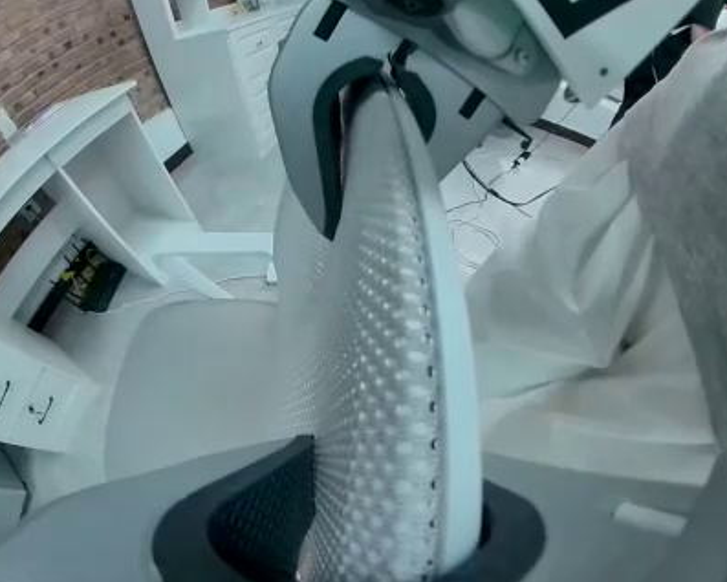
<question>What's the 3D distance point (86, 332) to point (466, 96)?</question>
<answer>1540 mm</answer>
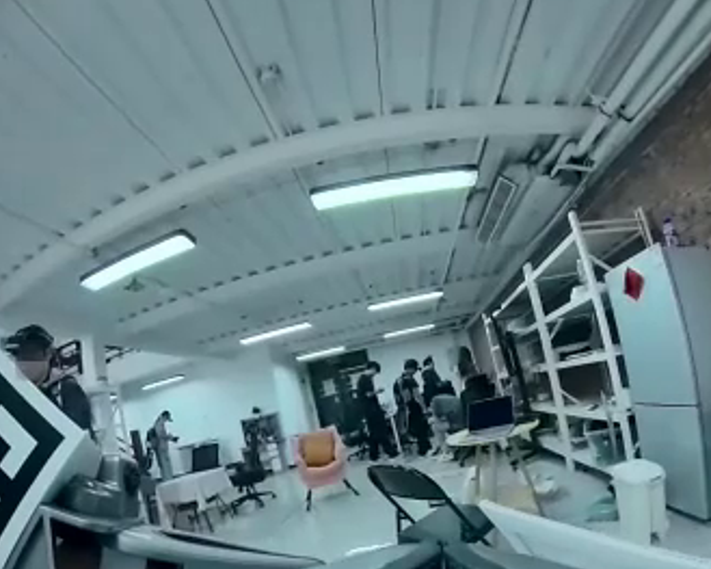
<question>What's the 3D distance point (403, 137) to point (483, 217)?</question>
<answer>1503 mm</answer>
